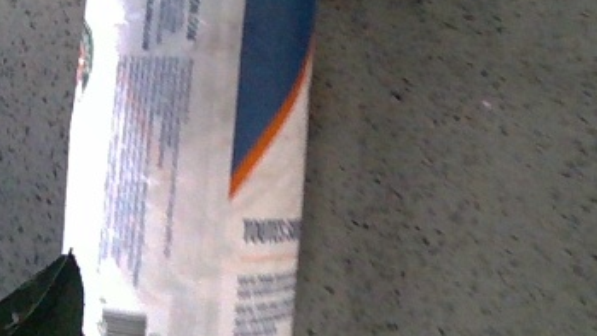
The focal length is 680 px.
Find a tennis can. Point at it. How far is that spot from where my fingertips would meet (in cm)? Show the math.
Where the fingertips would meet: pixel (350, 278), depth ≈ 10.0 cm
Tennis can: pixel (198, 135), depth ≈ 18.8 cm
Forward = object depth − fingertip depth = 18.8 − 10.0 = 8.8 cm
Right of the fingertips ≈ -3.5 cm
Down from the fingertips ≈ -2.0 cm
Straight-line distance = √(forward² + right² + down²) = √(8.8² + (-3.5)² + (-2.0)²) = 9.7 cm
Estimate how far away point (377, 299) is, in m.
0.234
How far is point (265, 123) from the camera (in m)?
0.195
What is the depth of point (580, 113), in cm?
22.2
